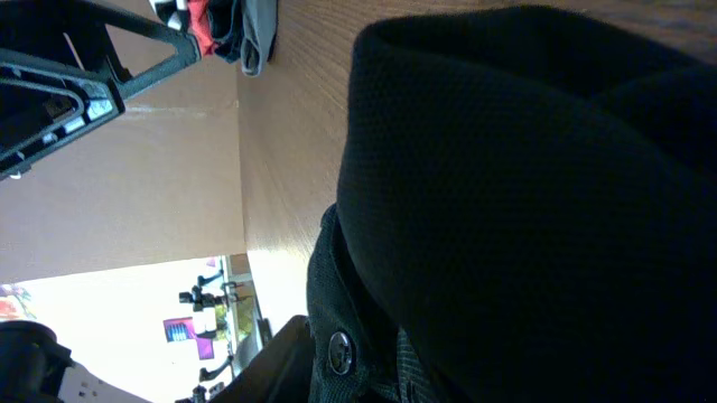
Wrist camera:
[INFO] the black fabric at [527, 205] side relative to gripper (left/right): right
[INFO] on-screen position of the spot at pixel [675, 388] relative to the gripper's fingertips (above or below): below
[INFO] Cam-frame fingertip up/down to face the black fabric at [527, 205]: up
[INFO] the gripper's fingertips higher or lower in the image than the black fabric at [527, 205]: lower
